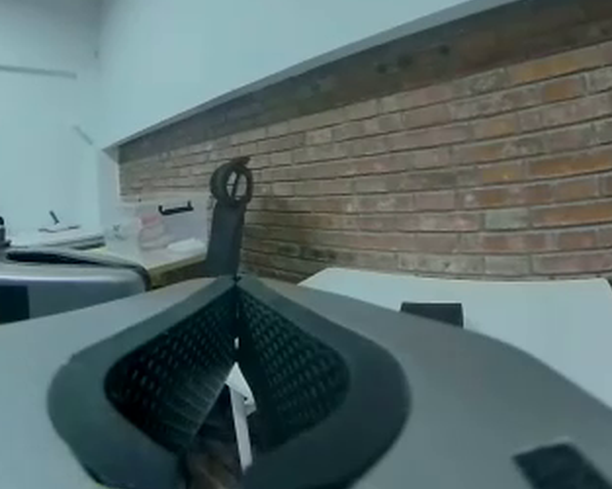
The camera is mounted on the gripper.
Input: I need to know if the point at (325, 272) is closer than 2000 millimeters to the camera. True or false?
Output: true
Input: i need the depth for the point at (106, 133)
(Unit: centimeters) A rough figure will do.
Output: 194 centimeters
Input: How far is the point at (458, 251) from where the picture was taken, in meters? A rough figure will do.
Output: 0.83 meters
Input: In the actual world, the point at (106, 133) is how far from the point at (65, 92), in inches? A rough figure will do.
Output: 24 inches
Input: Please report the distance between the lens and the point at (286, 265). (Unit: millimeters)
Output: 1219 millimeters
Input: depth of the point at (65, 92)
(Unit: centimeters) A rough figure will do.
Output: 177 centimeters
